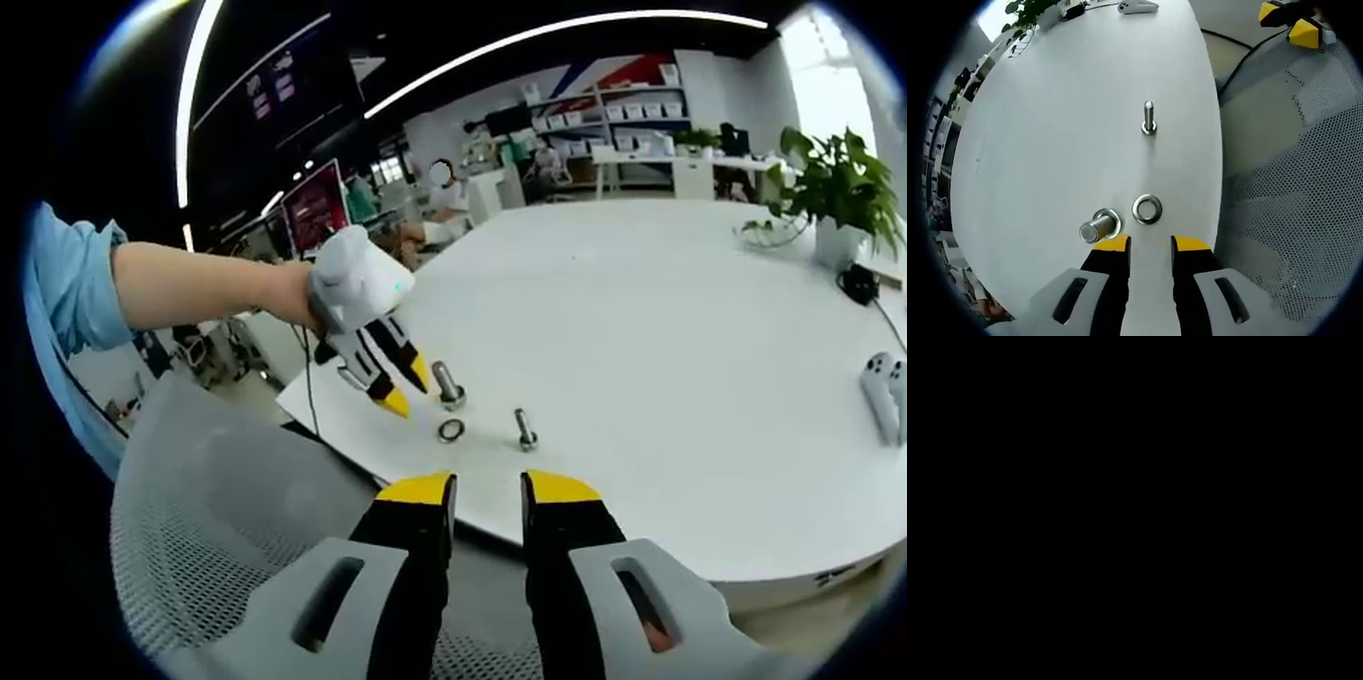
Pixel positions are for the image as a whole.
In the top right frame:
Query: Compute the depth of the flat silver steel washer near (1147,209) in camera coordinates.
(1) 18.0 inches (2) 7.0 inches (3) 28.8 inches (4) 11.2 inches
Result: 2
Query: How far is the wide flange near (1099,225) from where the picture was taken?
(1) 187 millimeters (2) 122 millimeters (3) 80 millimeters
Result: 2
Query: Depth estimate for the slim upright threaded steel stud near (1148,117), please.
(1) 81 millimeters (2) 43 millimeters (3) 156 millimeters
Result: 3
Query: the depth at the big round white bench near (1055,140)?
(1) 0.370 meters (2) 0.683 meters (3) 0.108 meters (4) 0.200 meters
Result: 4
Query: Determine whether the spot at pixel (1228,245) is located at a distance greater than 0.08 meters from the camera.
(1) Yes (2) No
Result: 1
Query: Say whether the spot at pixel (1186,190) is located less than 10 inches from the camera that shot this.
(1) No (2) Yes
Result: 2
